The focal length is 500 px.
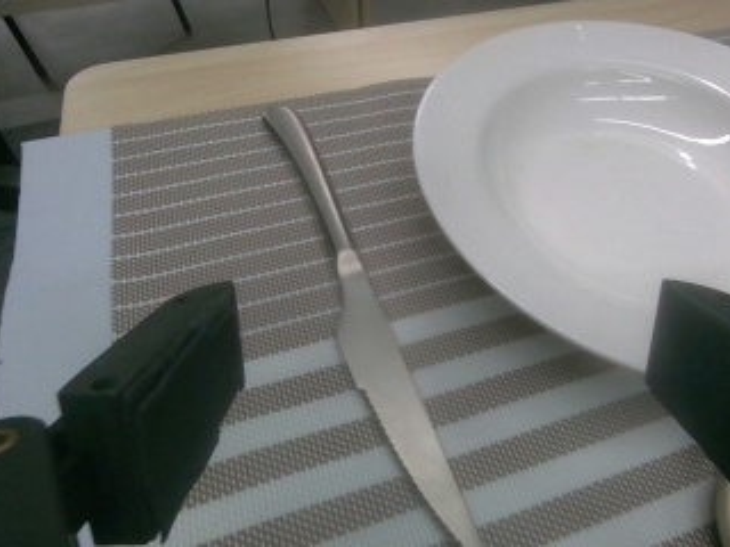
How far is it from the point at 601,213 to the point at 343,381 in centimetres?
13.8

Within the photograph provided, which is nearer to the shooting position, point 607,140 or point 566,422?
point 566,422

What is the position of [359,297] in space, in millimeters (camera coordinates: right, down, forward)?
(-2, 10, 199)

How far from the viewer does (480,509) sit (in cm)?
15.6

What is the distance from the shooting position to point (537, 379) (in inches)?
7.07

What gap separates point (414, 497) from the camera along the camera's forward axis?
15.9 centimetres

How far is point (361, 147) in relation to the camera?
0.253 meters

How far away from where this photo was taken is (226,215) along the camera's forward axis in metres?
0.229

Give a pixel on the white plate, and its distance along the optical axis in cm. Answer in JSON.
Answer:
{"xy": [644, 181], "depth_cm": 22.7}

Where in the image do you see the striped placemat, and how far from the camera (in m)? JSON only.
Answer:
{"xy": [211, 229], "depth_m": 0.225}

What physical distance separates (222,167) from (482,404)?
0.542ft

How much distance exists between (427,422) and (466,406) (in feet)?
0.052

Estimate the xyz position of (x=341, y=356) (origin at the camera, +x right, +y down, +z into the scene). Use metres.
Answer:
(-0.009, 0.031, 0.188)

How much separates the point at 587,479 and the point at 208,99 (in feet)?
0.935

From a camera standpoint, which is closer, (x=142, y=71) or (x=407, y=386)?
(x=407, y=386)

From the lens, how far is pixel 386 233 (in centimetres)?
22.1

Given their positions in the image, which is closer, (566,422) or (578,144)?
(566,422)

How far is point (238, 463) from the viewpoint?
167mm

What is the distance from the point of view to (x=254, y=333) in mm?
195
